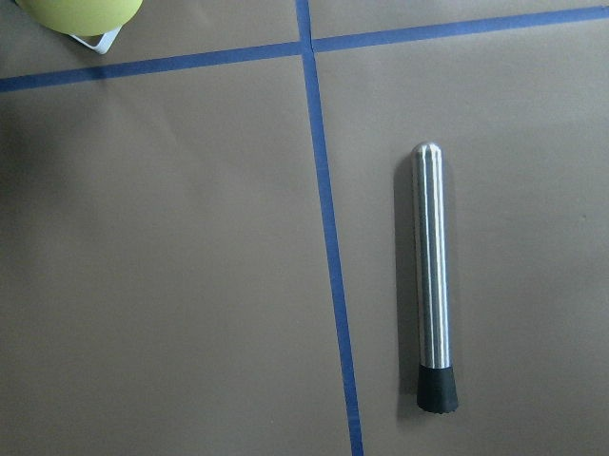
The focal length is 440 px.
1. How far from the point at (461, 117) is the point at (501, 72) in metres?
0.046
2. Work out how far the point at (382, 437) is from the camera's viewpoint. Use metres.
0.369
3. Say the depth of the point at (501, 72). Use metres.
0.344
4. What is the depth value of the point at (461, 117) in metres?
0.346
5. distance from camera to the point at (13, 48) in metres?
0.327
